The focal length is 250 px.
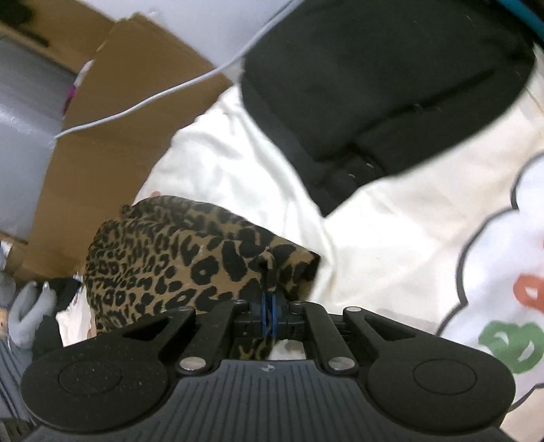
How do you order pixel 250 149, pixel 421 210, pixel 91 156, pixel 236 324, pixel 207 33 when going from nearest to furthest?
pixel 236 324, pixel 421 210, pixel 250 149, pixel 207 33, pixel 91 156

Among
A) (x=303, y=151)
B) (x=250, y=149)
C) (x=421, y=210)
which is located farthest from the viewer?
(x=250, y=149)

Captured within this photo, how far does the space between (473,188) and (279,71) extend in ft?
0.639

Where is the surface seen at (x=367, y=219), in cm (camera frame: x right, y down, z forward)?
(6.1, -0.5, 14.8)

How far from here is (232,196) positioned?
23.6 centimetres

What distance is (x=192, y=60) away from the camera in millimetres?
301

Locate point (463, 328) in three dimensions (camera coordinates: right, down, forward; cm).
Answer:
(10.4, 5.4, 9.5)

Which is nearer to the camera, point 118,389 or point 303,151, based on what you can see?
point 118,389

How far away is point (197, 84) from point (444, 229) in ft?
1.261

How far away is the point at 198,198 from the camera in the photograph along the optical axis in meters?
0.277

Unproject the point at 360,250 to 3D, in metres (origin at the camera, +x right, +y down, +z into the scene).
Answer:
(0.056, 0.014, 0.144)

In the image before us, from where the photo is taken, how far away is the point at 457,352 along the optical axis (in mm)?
49

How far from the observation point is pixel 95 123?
1.039 ft

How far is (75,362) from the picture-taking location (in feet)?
0.145

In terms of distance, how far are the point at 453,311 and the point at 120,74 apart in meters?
0.458

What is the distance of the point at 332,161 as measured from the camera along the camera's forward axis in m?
0.162

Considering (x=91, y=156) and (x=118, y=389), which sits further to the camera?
(x=91, y=156)

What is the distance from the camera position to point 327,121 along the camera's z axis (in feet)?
0.524

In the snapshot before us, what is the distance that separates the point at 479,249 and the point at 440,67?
0.119m

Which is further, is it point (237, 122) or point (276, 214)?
point (237, 122)

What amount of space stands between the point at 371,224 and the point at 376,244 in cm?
1.3

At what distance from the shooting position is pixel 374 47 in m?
0.142

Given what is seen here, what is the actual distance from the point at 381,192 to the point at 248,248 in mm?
93
